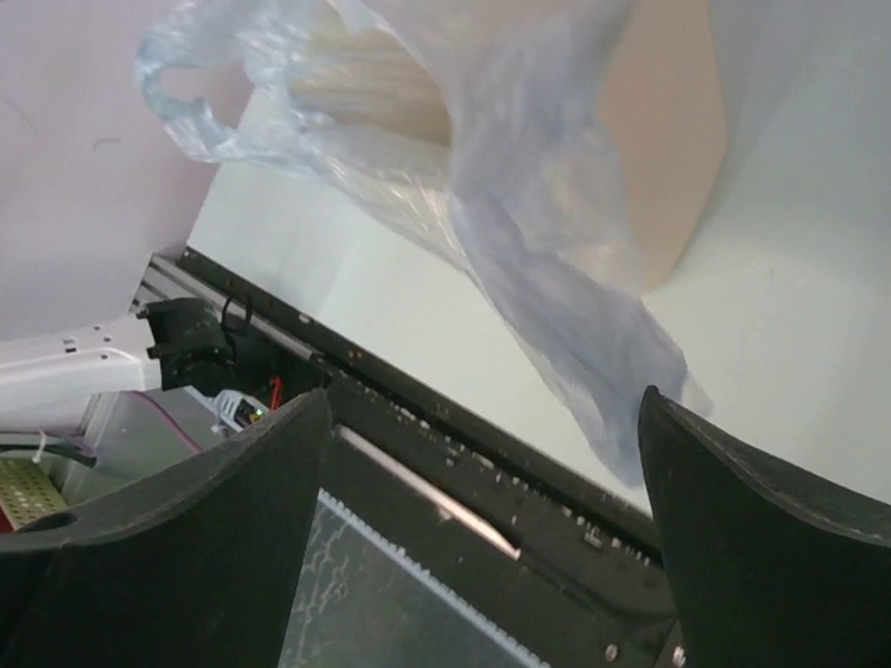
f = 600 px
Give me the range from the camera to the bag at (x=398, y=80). 36.3 centimeters
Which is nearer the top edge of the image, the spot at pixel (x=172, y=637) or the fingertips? the fingertips
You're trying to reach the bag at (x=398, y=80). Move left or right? left
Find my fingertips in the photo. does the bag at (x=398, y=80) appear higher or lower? higher
